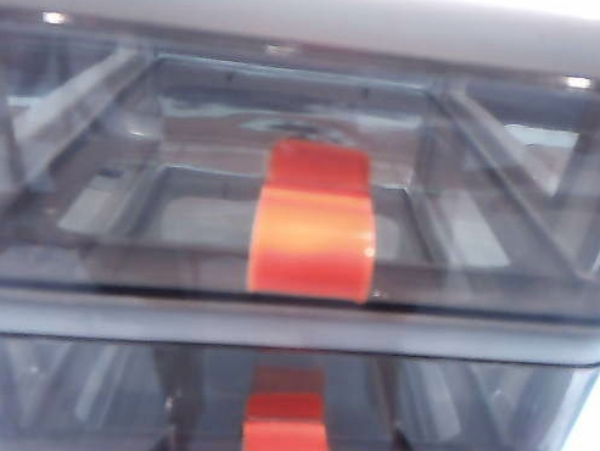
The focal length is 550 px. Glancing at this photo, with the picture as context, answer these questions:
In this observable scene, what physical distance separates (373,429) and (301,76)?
0.067 meters

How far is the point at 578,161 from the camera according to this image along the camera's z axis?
0.254 ft

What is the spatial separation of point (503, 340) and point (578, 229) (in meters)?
0.022

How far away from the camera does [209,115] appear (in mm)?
73

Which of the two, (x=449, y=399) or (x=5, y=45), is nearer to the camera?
(x=5, y=45)

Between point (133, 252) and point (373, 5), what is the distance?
4.7cm

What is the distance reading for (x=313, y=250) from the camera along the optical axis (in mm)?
72

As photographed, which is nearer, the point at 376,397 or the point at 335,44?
the point at 335,44

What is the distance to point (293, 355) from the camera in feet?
0.308

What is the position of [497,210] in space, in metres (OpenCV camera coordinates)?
(0.030, -0.002, 0.081)

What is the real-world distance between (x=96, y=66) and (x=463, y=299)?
62 mm

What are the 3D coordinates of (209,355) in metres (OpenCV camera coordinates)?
(-0.015, 0.021, 0.092)

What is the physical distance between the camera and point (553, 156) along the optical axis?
7.7cm

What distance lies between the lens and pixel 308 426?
97mm

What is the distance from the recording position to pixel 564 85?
0.072 meters

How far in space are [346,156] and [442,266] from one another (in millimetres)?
23

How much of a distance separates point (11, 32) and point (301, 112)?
3.5 centimetres

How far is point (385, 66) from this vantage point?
0.069m

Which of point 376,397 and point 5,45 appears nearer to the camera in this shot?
point 5,45

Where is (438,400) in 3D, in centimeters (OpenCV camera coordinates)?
(2.5, 3.2, 9.8)

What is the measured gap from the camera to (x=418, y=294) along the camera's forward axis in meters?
0.086
